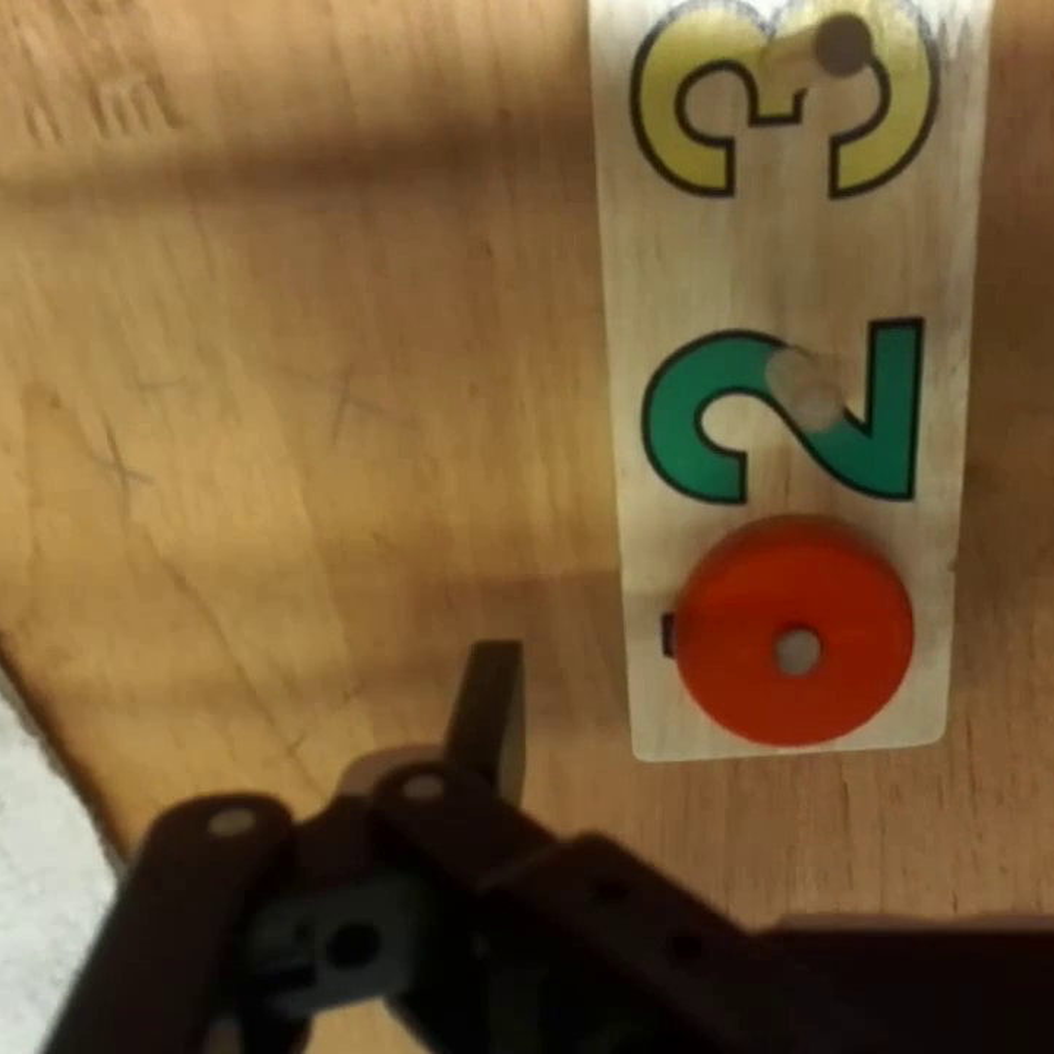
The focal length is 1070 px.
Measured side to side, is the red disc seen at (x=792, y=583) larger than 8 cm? no
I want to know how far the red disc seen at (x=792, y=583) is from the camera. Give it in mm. 163
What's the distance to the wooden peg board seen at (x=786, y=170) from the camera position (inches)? 6.2
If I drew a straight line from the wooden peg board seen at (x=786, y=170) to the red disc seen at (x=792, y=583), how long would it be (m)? 0.061
